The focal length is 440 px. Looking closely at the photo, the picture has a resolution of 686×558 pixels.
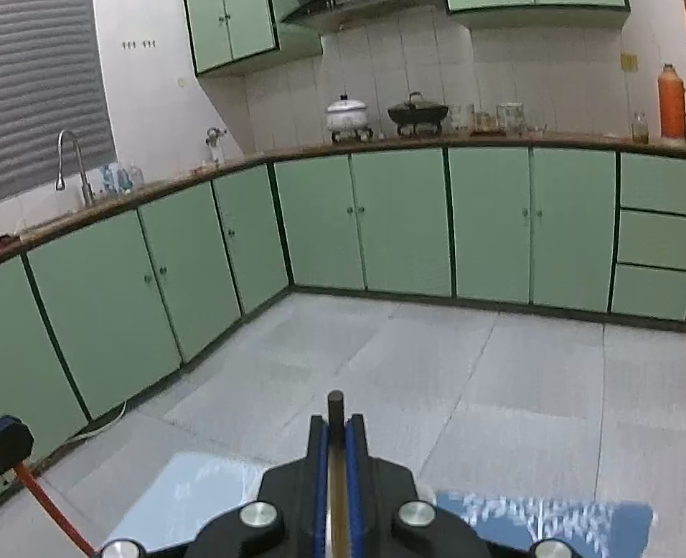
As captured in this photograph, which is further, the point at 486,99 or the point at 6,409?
the point at 486,99

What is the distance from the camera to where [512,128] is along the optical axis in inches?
66.63

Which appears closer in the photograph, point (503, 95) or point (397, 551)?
point (397, 551)

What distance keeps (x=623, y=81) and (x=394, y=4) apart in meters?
1.175

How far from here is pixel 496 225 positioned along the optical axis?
178.9 centimetres

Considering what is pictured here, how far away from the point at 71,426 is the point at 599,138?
7.556ft

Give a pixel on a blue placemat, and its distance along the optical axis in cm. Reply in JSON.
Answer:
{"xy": [549, 521], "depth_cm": 38.0}

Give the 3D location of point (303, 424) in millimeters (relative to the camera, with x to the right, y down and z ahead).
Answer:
(-131, 474, 1387)

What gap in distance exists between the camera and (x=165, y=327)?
1677mm

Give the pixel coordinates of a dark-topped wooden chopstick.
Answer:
(340, 556)

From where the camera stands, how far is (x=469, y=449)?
1166 millimetres

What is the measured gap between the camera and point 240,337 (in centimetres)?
204.4

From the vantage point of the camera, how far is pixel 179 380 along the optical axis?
1745mm

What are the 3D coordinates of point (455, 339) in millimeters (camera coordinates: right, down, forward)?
(464, 243, 1762)

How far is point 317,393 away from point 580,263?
1.194m

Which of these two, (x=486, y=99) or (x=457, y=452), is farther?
(x=486, y=99)

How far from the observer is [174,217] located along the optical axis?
1.697 m

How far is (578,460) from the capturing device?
103.1 centimetres

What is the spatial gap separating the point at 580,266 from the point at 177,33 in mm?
2475
